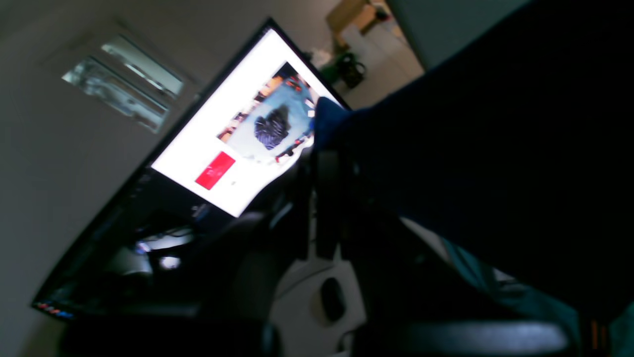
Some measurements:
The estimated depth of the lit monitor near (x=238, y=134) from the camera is 24.0 in.
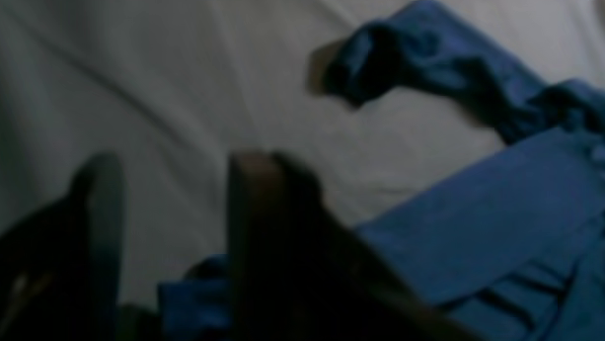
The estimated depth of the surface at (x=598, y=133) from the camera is 23.1 in.
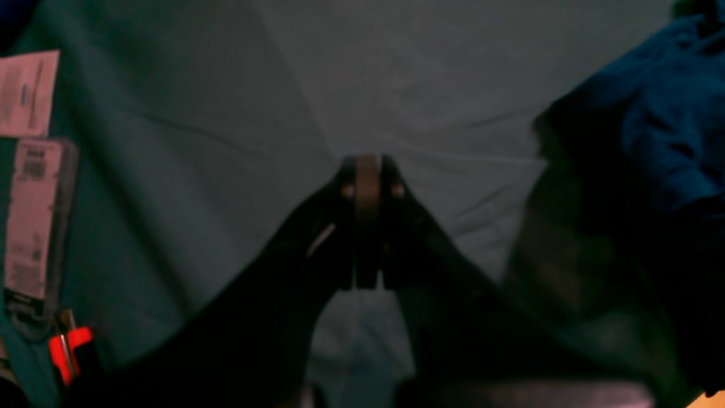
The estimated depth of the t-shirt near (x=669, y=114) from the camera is 6.5 in.
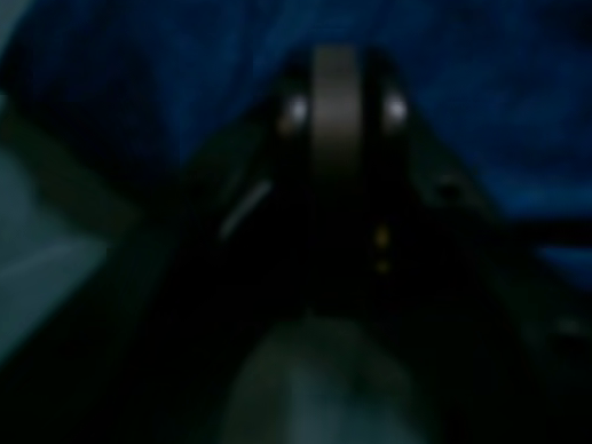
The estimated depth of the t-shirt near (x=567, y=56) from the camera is 5.3 in.
